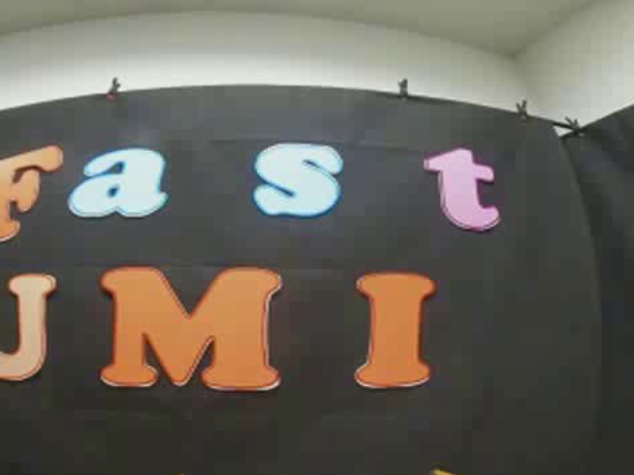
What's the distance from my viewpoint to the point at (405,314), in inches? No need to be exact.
Around 37 inches.
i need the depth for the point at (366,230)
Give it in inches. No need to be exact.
38 inches.
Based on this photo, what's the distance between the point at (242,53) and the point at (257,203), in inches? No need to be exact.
Looks like 25 inches.
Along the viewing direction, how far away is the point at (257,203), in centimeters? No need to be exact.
I'd say 96 centimeters.
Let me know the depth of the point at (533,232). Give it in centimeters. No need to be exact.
101 centimeters or so.
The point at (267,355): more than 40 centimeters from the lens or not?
Yes
